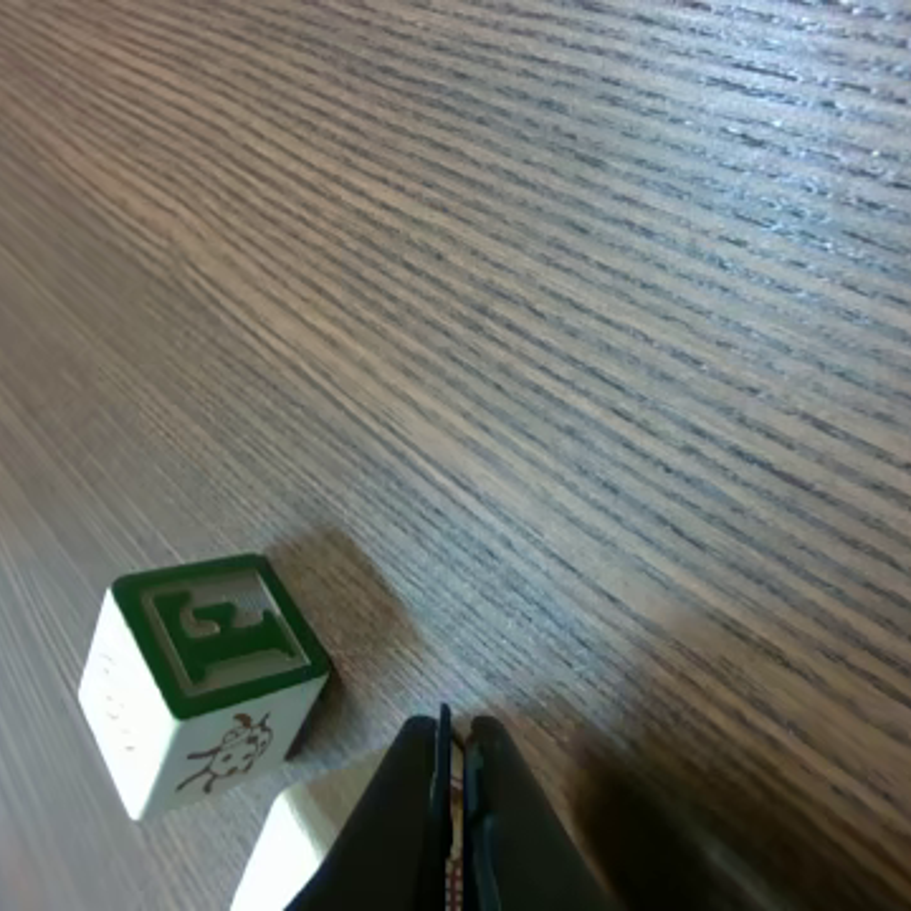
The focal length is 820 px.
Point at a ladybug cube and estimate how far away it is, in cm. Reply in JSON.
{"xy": [206, 661], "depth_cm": 13.1}
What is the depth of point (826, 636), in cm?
8.2
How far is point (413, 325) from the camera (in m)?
0.121
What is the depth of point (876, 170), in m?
0.075
